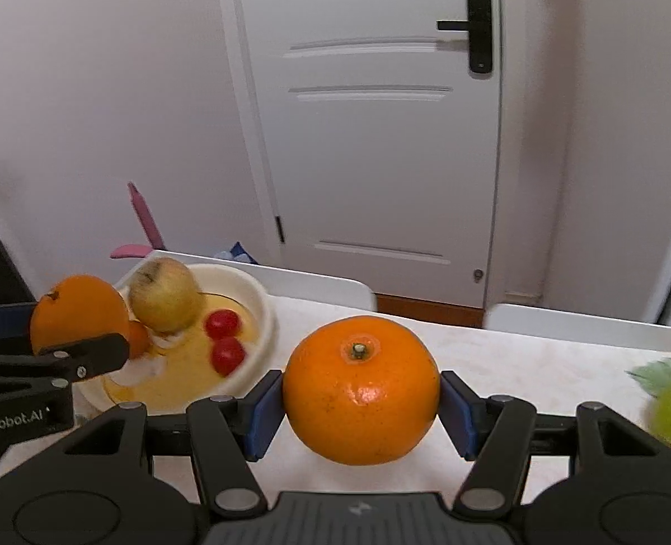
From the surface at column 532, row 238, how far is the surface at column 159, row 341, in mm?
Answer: 1138 mm
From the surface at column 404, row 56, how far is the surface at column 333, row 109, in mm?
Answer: 275 mm
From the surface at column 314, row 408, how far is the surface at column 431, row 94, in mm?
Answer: 1112 mm
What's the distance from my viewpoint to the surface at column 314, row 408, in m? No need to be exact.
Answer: 0.12 m
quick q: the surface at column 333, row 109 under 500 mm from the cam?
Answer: no
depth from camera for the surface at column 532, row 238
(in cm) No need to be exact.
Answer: 119 cm
